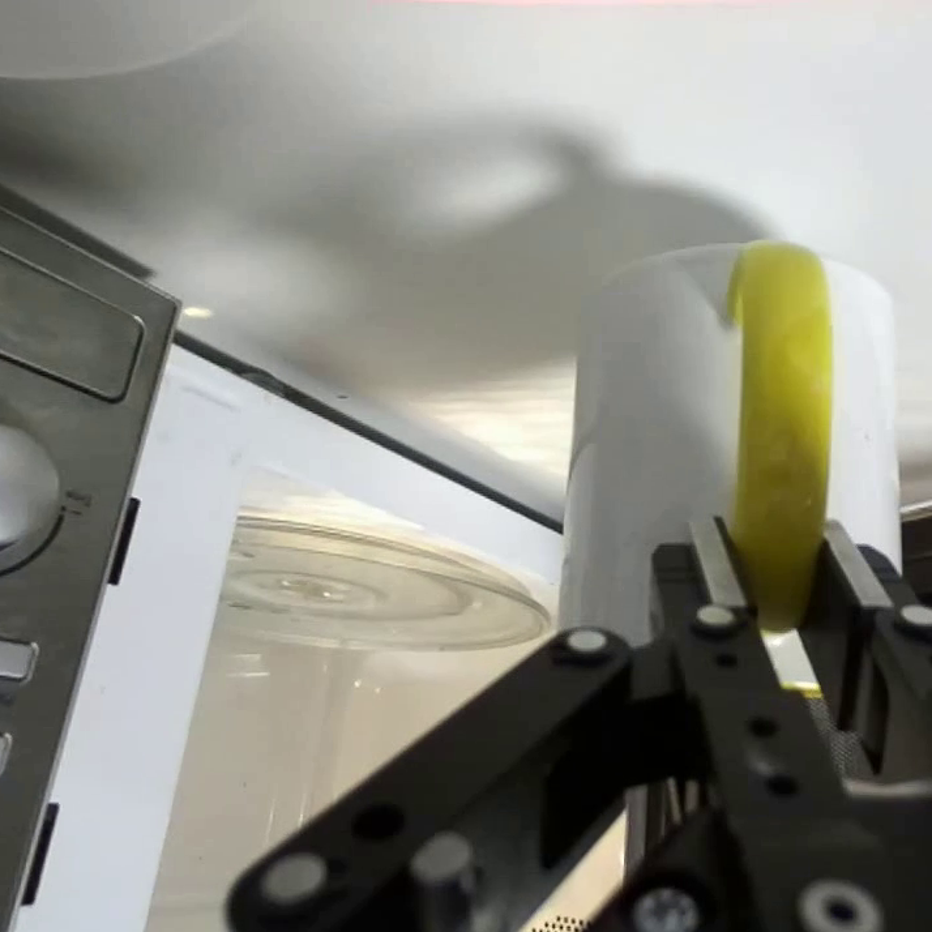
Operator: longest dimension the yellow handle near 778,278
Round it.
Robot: 7 centimetres
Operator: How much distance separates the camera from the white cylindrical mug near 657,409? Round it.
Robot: 18 centimetres
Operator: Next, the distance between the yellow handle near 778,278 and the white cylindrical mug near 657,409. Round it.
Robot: 4 centimetres
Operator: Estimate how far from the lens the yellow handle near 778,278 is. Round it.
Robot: 16 centimetres
